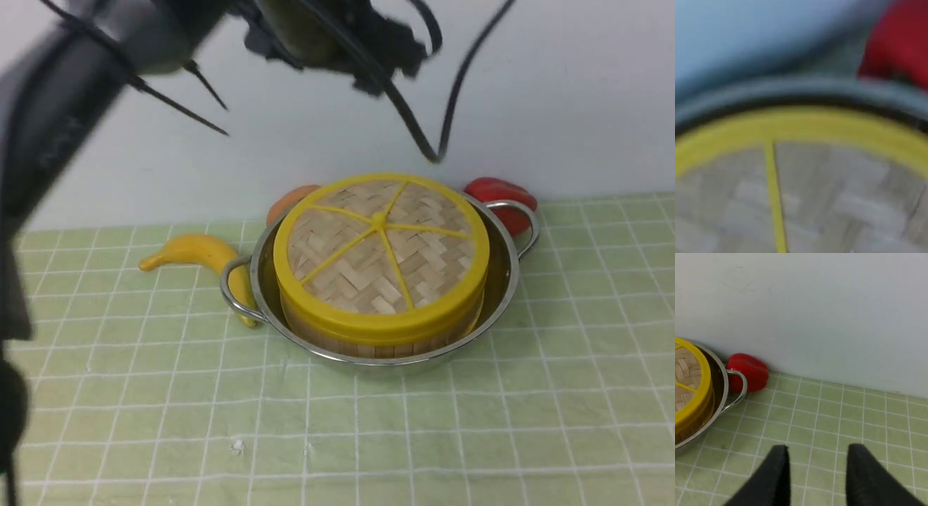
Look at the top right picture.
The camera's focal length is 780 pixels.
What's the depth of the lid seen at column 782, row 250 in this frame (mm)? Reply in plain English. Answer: The depth of the lid seen at column 782, row 250 is 310 mm.
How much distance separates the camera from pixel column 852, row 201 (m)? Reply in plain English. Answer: The camera is separated from pixel column 852, row 201 by 0.319 m.
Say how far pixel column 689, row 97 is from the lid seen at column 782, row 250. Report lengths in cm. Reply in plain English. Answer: Pixel column 689, row 97 and the lid seen at column 782, row 250 sit about 13.4 cm from each other.
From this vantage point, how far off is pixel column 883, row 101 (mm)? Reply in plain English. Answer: From the lens, pixel column 883, row 101 is about 363 mm away.
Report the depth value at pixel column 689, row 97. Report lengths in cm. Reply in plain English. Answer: From the lens, pixel column 689, row 97 is about 41.5 cm away.
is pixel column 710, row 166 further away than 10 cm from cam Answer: Yes.
